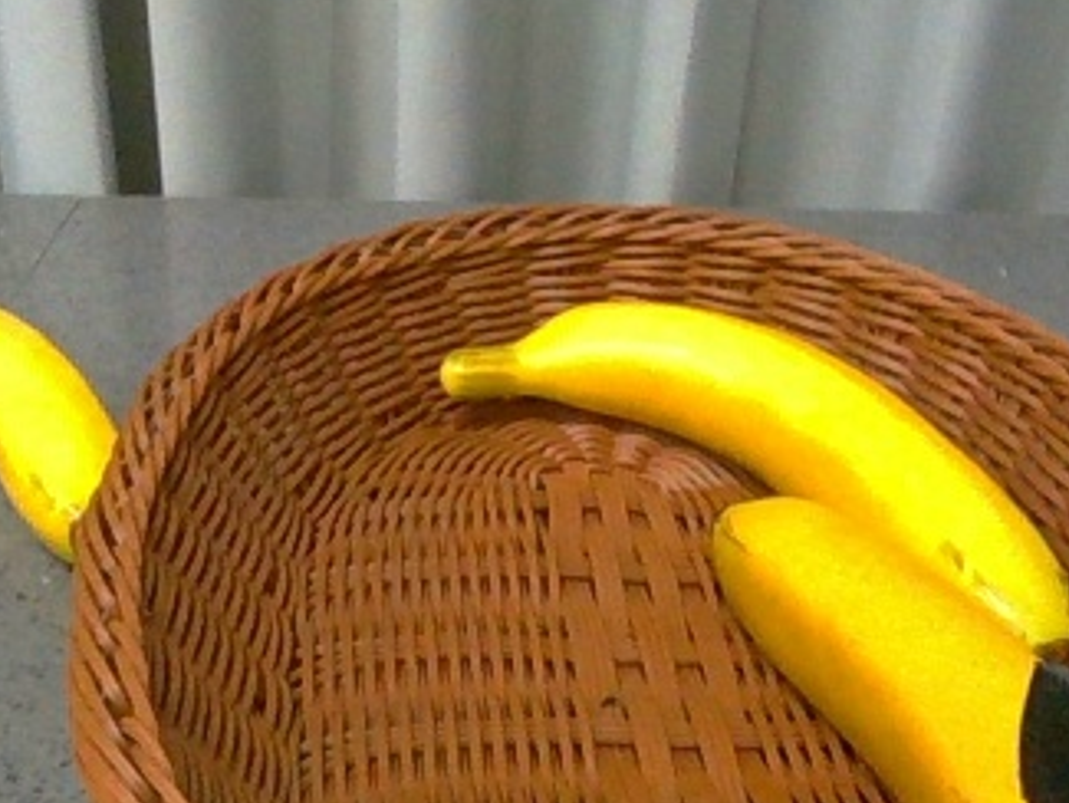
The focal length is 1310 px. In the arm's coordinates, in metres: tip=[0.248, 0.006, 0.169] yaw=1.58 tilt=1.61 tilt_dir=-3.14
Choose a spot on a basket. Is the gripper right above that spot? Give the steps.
Basket: at (452, 775)
Spot straight below the gripper: below the image
Offset right in the image ≈ 0.012 m
Offset up in the image ≈ 0.143 m
Image right, in the arm's axes = (cos(yaw), sin(yaw)) = (cos(1.58), sin(1.58)) = (-0.009, 1.000)
Image up, in the arm's axes = (-sin(yaw), cos(yaw)) = (-1.000, -0.009)
Move = offset right × image right + offset up × image up = 0.012 × (-0.009, 1.000) + 0.143 × (-1.000, -0.009) = (-0.143, 0.011) m
Target = tip + move = (0.248, 0.006) + (-0.143, 0.011) = (0.105, 0.017) m
Length of the move = √((-0.143)² + 0.011²) = 0.143 m
Lined up (within 0.02 m)? 0.143 ≥ 0.02, so no
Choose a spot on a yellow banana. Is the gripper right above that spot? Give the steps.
Yellow banana: at (751, 393)
Spot straight below the gripper: below the image
Offset right in the image ≈ 0.106 m
Offset up in the image ≈ 0.258 m
Image right, in the arm's axes = (cos(yaw), sin(yaw)) = (cos(1.58), sin(1.58)) = (-0.009, 1.000)
Image up, in the arm's axes = (-sin(yaw), cos(yaw)) = (-1.000, -0.009)
Move = offset right × image right + offset up × image up = 0.106 × (-0.009, 1.000) + 0.258 × (-1.000, -0.009) = (-0.259, 0.104) m
Target = tip + move = (0.248, 0.006) + (-0.259, 0.104) = (-0.011, 0.110) m
Length of the move = √((-0.259)² + 0.104²) = 0.279 m
Lined up (within 0.02 m)? 0.279 ≥ 0.02, so no
